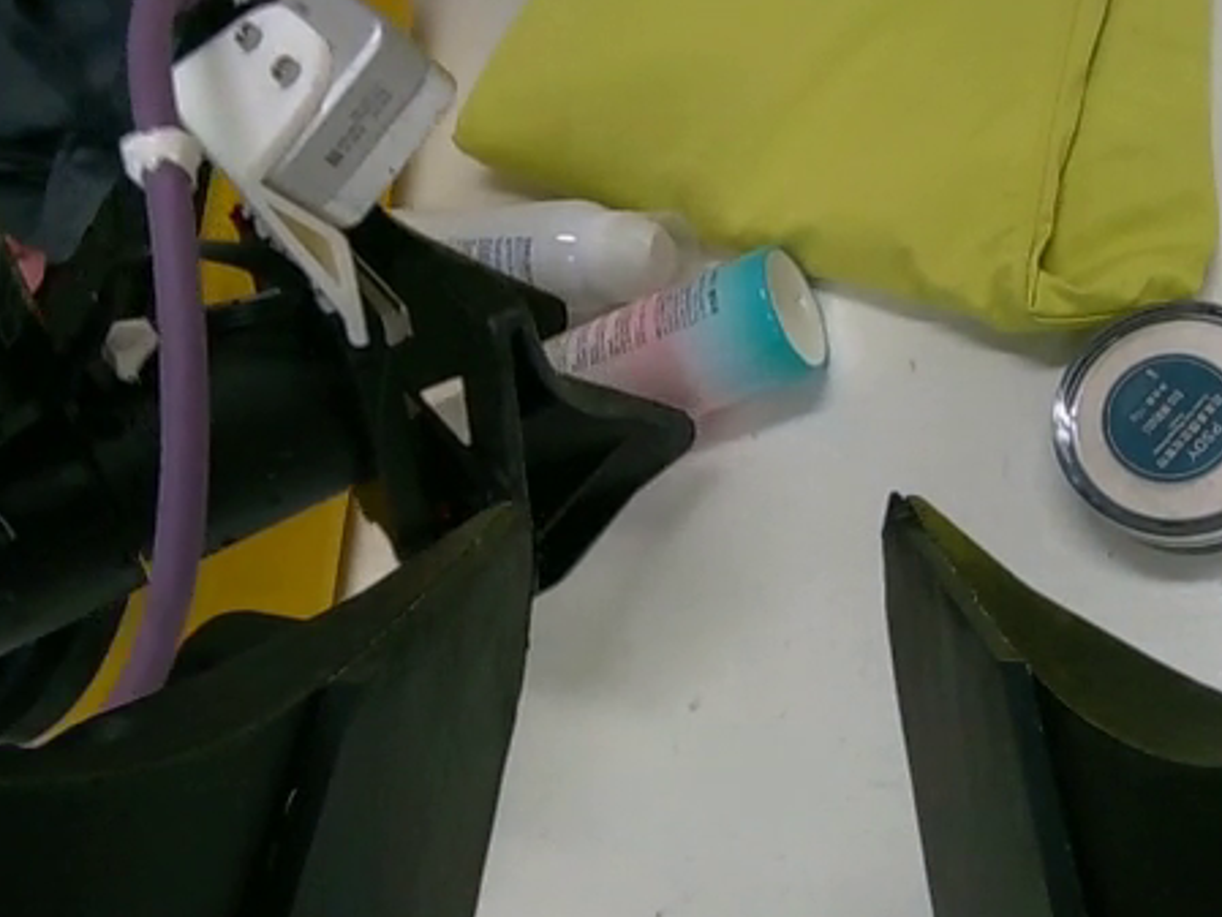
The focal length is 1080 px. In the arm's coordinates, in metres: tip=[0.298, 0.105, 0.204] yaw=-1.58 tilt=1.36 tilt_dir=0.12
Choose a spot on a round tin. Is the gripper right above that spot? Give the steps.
Round tin: at (1185, 417)
Spot straight below the gripper: (1069, 705)
Offset right in the image ≈ 0.046 m
Offset up in the image ≈ 0.063 m
Image right, in the arm's axes = (cos(yaw), sin(yaw)) = (cos(-1.58), sin(-1.58)) = (-0.009, -1.000)
Image up, in the arm's axes = (-sin(yaw), cos(yaw)) = (1.000, -0.009)
Move = offset right × image right + offset up × image up = 0.046 × (-0.009, -1.000) + 0.063 × (1.000, -0.009) = (0.063, -0.047) m
New position = tip + move = (0.298, 0.105) + (0.063, -0.047) = (0.361, 0.058) m
Length of the move = √(0.063² + (-0.047)²) = 0.079 m
Lined up (within 0.02 m)? 0.079 ≥ 0.02, so no
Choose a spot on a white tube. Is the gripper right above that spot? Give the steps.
White tube: at (591, 254)
Spot straight below the gripper: (1069, 705)
Offset right in the image ≈ -0.135 m
Offset up in the image ≈ 0.162 m
Image right, in the arm's axes = (cos(yaw), sin(yaw)) = (cos(-1.58), sin(-1.58)) = (-0.009, -1.000)
Image up, in the arm's axes = (-sin(yaw), cos(yaw)) = (1.000, -0.009)
Move = offset right × image right + offset up × image up = -0.135 × (-0.009, -1.000) + 0.162 × (1.000, -0.009) = (0.163, 0.134) m
New position = tip + move = (0.298, 0.105) + (0.163, 0.134) = (0.461, 0.239) m
Length of the move = √(0.163² + 0.134²) = 0.211 m
Lined up (within 0.02 m)? 0.211 ≥ 0.02, so no
